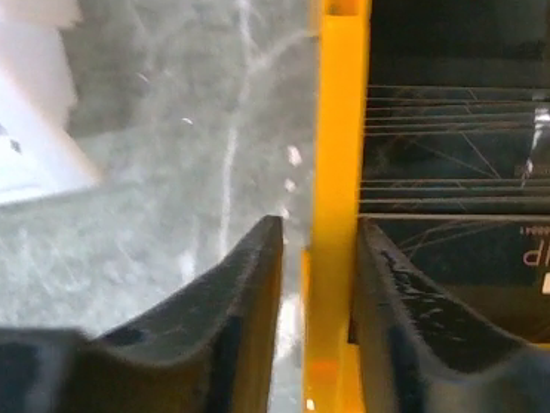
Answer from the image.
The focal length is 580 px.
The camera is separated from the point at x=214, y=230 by 8.6 in.
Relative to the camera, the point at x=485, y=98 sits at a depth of 7.5 in.
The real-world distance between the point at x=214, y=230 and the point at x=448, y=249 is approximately 3.3 in.
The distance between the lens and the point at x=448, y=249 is 8.0 in.
